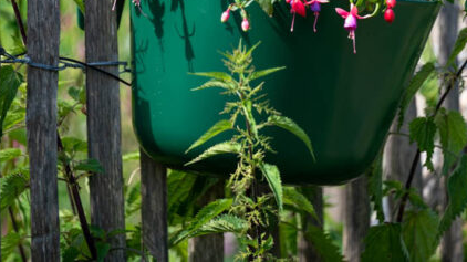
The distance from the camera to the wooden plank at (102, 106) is 1.4 metres.
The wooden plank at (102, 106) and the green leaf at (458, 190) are 0.4 metres apart.
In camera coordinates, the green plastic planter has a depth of 1.3 metres.
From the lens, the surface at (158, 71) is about 1.4 metres away.
